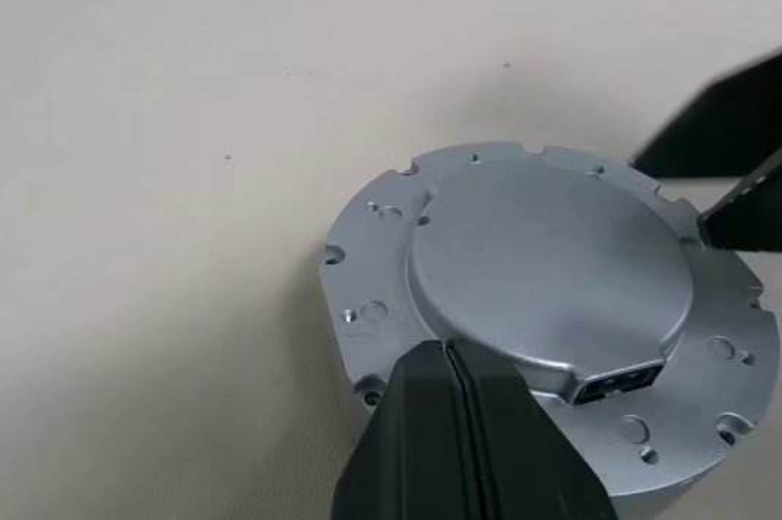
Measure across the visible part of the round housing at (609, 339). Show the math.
Actual span ≈ 9.2 cm
Edges: (332, 227), (768, 403)
Span in the image = √((768 − 332)² + (403 − 227)²) = 470 px
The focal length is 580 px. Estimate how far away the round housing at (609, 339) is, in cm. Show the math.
Depth = focal length × actual span ÷ span in the image = 580 × 9.2 ÷ 470 = 11.4 cm
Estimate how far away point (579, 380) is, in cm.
9.9
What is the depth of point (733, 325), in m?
0.114
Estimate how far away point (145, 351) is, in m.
0.133
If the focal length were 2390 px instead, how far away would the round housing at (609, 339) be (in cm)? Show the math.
Depth = focal length × actual span ÷ span in the image = 2390 × 9.2 ÷ 470 = 46.8 cm
